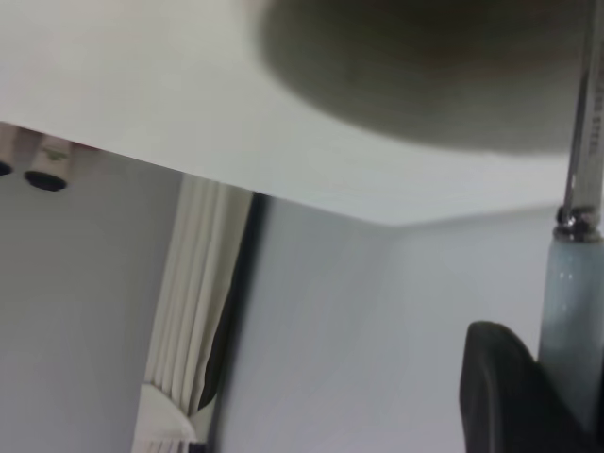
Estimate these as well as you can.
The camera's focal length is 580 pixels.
Question: What distance separates the point at column 77, row 237 from the camera in cm? A rough figure will do. Spell it out.
Answer: one hundred thirty-one centimetres

Question: Tell me the distance from the viewpoint to the point at column 243, row 57. Answer in cm. A rough figure will do. Spell it out.
Answer: thirty-two centimetres

Question: Please tell me the depth of the point at column 138, row 321 as seen from the camera. Answer in cm. A rough figure will do. Spell it out.
Answer: one hundred thirty-three centimetres

Question: What's the camera depth reading for the point at column 336, row 401 in cm? A rough figure will do. Spell it out.
Answer: seventy-three centimetres

Question: What depth does the camera see the point at column 561, row 404 at in cm? A rough figure will do. Spell it out.
Answer: nine centimetres

Question: Measure the straight-line distance from the point at column 138, row 321 to the point at column 500, row 180. Answer in cm. A rough figure will do. Spell it out.
Answer: one hundred six centimetres

Question: Which is at a greater distance from the camera, the point at column 24, row 172 or the point at column 500, row 180?
Answer: the point at column 24, row 172

